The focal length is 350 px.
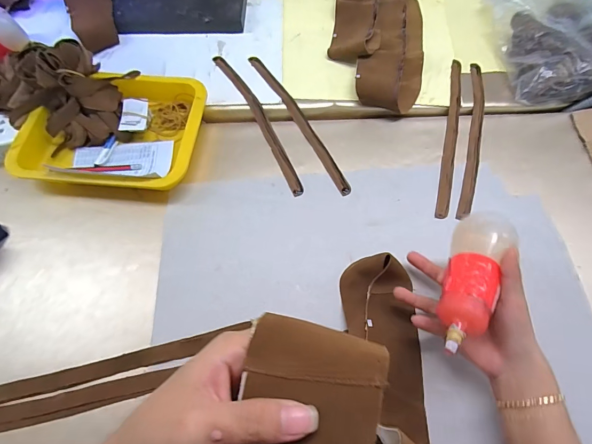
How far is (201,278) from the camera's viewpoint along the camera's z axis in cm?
45.6

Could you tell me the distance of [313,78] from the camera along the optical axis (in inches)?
23.92

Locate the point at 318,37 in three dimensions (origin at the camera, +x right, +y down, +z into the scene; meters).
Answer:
(0.043, -0.342, 0.650)

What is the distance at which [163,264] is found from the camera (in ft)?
1.53

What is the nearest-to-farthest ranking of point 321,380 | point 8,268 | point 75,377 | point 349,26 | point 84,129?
point 321,380
point 75,377
point 8,268
point 84,129
point 349,26

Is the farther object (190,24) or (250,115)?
(190,24)

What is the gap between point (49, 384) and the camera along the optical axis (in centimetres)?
40.7

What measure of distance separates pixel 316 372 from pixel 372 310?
0.24 meters

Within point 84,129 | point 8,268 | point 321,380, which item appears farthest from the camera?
point 84,129

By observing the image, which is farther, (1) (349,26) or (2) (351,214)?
(1) (349,26)

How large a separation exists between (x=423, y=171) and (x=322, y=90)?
0.723 ft

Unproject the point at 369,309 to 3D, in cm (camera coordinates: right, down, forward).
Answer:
(8.5, 10.1, 40.1)

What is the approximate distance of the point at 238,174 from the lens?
0.53m

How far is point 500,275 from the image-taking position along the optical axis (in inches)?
13.08

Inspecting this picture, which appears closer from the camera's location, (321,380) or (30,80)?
(321,380)

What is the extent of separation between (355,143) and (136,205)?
1.107 feet

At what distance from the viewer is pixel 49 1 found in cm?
71.9

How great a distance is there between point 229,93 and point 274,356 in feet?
1.66

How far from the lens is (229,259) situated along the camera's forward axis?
0.47 meters

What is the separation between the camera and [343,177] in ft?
1.69

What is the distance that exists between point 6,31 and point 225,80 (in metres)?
0.38

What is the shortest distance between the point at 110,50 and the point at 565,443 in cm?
83.3

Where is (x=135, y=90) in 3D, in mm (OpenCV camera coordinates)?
(-252, -207, 566)
